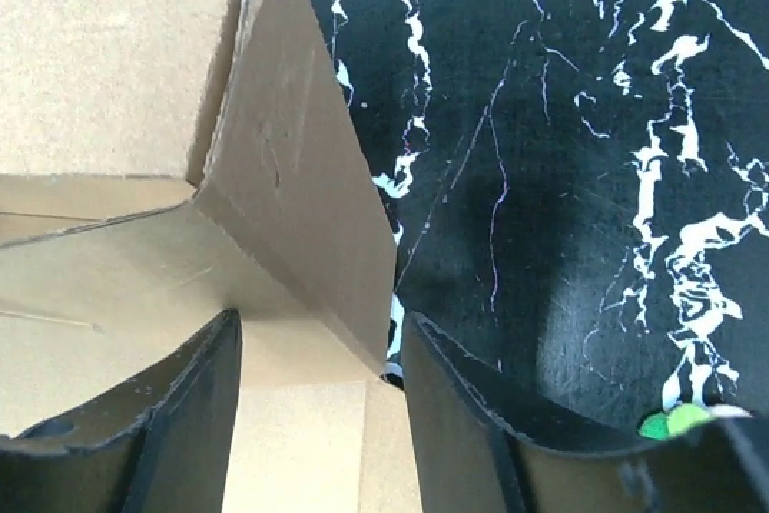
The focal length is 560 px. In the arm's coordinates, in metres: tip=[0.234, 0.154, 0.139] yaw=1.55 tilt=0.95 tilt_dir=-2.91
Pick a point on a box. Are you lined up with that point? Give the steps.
Box: pixel (112, 155)
Where the gripper would land if lowered straight down: (339, 319)
Error right in the image ≈ -0.015 m
Error up in the image ≈ 0.034 m
Image right, in the arm's axes = (cos(yaw), sin(yaw)) = (cos(1.55), sin(1.55)) = (0.021, 1.000)
Image up, in the arm's axes = (-sin(yaw), cos(yaw)) = (-1.000, 0.021)
Move = error right × image right + error up × image up = -0.015 × (0.021, 1.000) + 0.034 × (-1.000, 0.021) = (-0.034, -0.014) m
Goal = tip + move = (0.234, 0.154) + (-0.034, -0.014) = (0.200, 0.140) m
Length of the move = √((-0.034)² + (-0.014)²) = 0.037 m
Lined up (within 0.02 m)? 0.037 ≥ 0.02, so no
